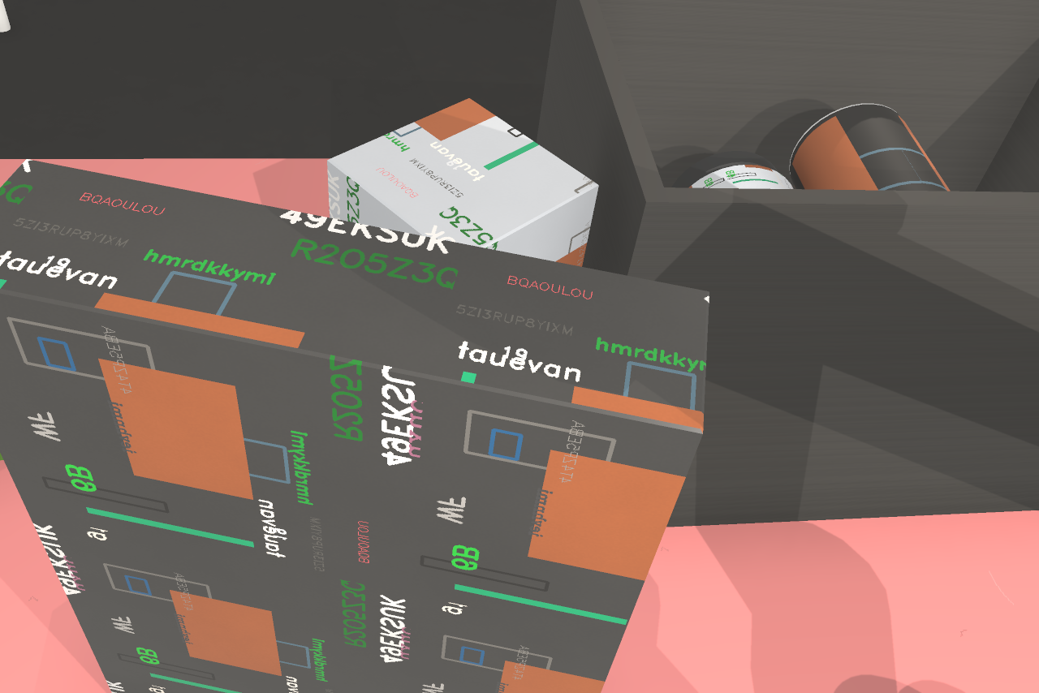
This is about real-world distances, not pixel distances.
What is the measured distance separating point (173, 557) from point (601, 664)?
0.147 metres

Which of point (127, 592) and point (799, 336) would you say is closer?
point (127, 592)

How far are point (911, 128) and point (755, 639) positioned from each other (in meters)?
0.319

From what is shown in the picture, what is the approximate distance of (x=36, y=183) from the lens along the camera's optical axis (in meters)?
0.267

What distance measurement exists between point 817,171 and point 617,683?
279 mm

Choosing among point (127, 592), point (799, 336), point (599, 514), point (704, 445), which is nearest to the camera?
point (599, 514)

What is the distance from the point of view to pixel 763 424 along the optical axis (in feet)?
1.512

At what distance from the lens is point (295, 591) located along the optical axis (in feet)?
1.058

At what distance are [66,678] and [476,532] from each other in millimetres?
259

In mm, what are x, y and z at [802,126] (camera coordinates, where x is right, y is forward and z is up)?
(168, 572, 131)

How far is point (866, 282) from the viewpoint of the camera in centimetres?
39.7

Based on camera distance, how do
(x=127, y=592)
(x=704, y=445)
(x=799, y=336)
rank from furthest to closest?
(x=704, y=445), (x=799, y=336), (x=127, y=592)

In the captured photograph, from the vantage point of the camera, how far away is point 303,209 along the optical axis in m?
0.666

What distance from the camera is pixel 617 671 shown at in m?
0.460

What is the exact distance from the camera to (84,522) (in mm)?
314

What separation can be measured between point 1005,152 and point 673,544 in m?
0.326

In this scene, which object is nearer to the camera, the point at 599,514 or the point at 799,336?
the point at 599,514

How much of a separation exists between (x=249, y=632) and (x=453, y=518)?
0.399 ft

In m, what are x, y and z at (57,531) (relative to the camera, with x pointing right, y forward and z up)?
(-0.153, 0.321, -0.061)

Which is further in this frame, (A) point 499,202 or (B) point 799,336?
(B) point 799,336

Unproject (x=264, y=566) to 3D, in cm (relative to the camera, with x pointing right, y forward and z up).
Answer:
(-8.3, 31.4, -7.2)

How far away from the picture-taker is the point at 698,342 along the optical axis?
0.828 ft

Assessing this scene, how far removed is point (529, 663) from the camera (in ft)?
1.086
